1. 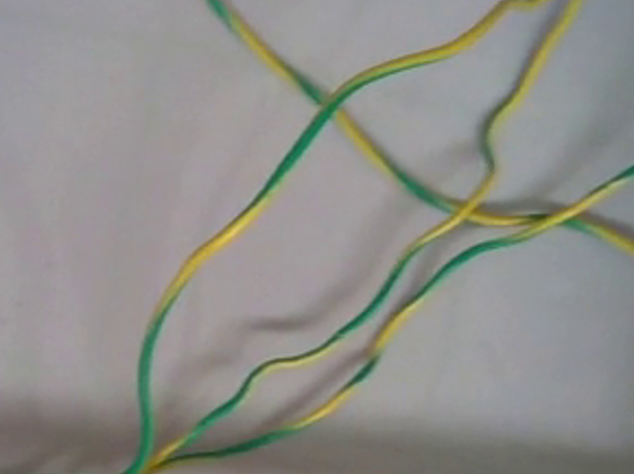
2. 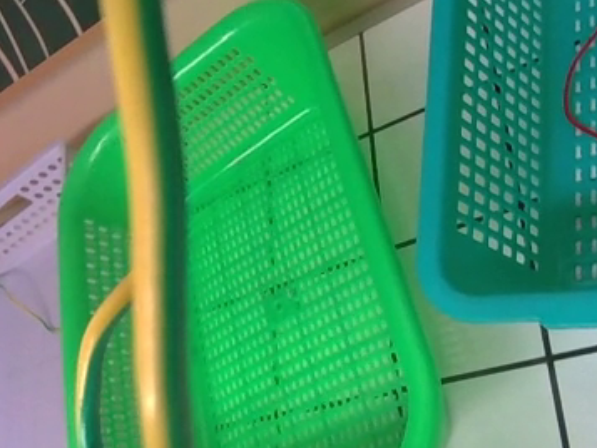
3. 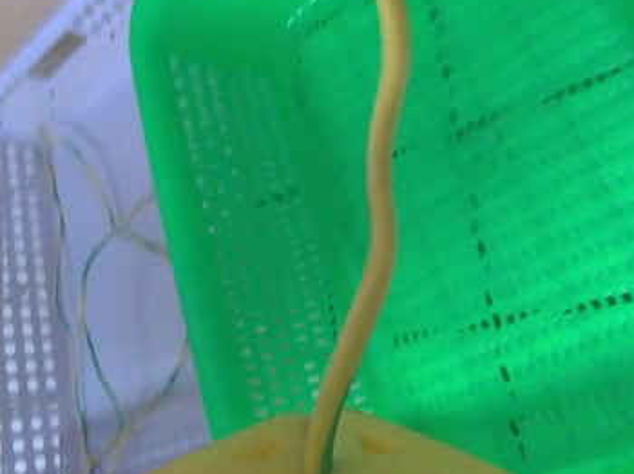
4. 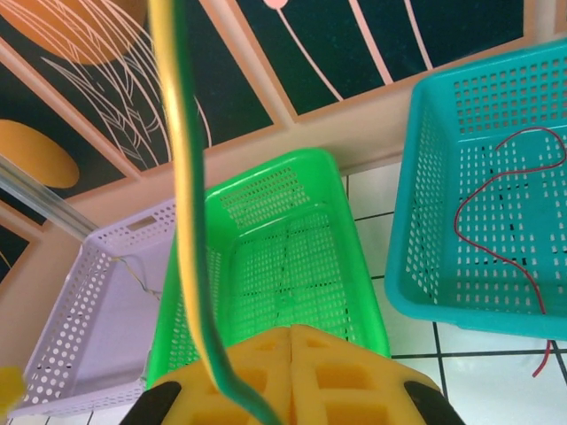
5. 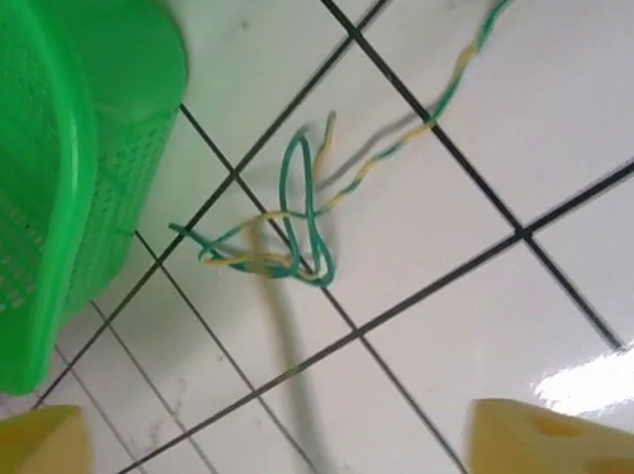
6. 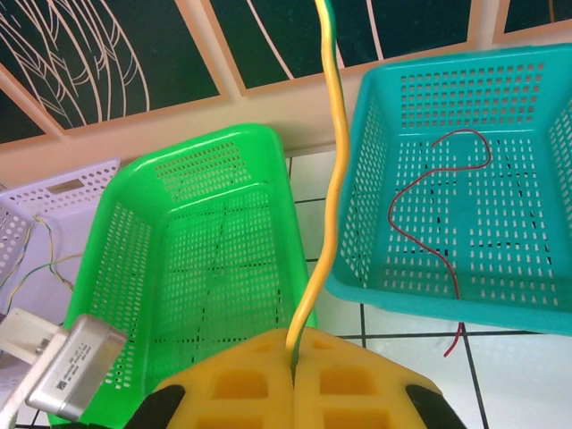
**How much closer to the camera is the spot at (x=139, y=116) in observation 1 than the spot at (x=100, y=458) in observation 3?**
296 millimetres

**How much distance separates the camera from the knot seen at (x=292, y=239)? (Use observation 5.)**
288 millimetres

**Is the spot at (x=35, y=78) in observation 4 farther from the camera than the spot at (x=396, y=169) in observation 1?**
Yes

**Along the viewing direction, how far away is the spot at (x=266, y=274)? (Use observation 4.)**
528 millimetres

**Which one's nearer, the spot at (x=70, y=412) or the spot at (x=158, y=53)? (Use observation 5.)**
The spot at (x=70, y=412)

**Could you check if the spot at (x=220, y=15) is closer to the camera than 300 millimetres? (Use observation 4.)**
No

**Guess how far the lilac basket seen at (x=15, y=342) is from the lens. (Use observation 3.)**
564 millimetres

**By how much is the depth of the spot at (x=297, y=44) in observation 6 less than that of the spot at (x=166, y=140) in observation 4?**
155 millimetres

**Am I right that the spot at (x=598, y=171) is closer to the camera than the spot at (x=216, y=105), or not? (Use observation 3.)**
Yes

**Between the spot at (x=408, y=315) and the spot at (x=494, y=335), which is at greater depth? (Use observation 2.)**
The spot at (x=494, y=335)

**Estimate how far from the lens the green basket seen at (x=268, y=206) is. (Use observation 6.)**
524 millimetres

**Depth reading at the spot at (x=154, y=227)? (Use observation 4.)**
684 millimetres

